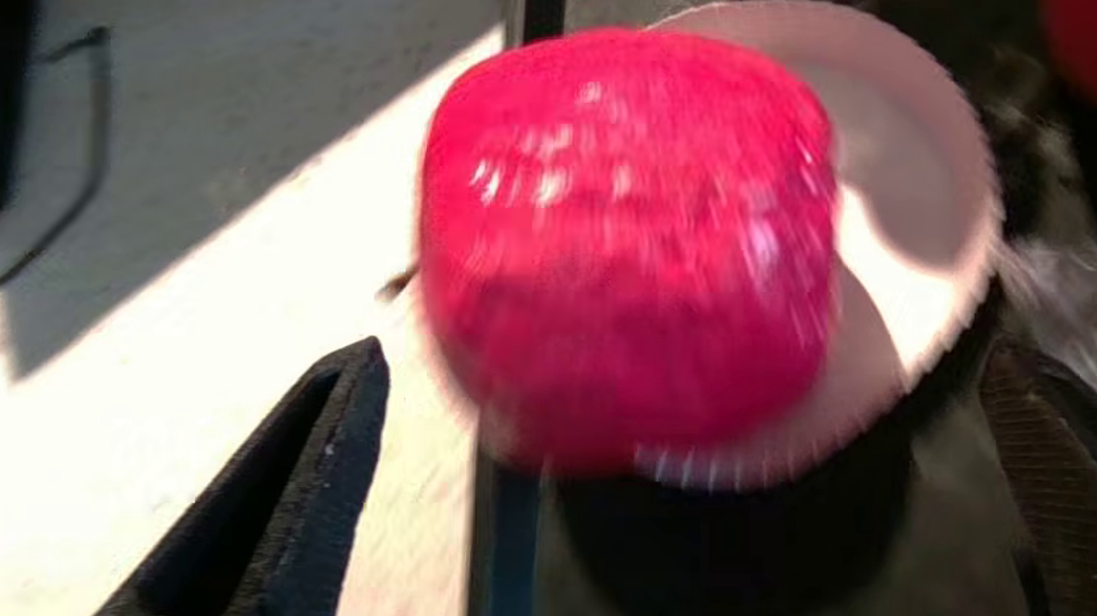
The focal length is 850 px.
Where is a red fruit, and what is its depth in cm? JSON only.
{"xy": [631, 277], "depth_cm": 13.4}
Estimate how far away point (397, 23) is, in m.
0.270
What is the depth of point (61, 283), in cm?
29.3
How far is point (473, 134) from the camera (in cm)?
14.5
